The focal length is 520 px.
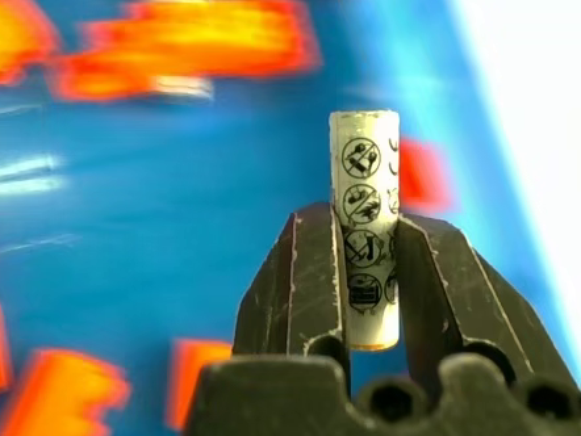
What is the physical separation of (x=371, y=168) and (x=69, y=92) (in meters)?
0.147

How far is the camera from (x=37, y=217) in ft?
0.628

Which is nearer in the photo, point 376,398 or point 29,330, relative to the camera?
point 376,398

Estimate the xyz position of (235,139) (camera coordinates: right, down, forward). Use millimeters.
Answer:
(-21, -31, 207)

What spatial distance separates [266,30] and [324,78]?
0.030 meters

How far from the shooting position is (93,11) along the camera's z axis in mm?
208

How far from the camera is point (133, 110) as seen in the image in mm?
203

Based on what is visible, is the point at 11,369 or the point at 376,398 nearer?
the point at 376,398

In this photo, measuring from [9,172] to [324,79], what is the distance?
0.124 meters

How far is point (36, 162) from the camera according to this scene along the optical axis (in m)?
0.195

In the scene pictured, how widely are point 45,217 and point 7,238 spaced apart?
0.014 meters

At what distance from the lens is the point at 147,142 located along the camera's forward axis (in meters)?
0.202

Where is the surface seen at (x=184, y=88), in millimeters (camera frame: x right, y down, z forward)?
(-41, -51, 207)

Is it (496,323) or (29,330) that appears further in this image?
(29,330)

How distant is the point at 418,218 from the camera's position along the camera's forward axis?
0.098 metres

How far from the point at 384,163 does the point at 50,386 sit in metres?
0.139

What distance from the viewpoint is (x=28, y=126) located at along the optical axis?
197mm

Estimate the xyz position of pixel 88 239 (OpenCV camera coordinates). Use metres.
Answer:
(-0.073, 0.008, 0.193)

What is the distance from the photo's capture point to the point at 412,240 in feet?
0.303

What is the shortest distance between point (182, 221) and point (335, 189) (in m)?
0.109

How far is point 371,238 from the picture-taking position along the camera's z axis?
102 mm
